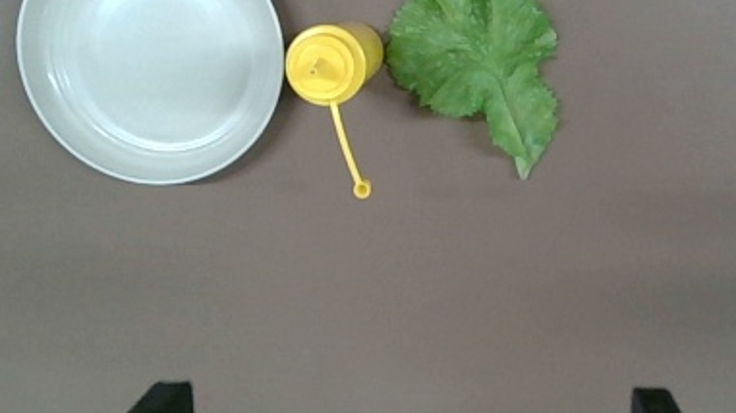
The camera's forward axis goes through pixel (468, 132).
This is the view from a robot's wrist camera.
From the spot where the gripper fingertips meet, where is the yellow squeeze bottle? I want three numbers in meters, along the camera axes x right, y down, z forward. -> (-0.064, -0.103, 0.266)
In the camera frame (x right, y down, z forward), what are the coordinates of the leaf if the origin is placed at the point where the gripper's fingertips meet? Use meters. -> (0.012, -0.127, 0.406)
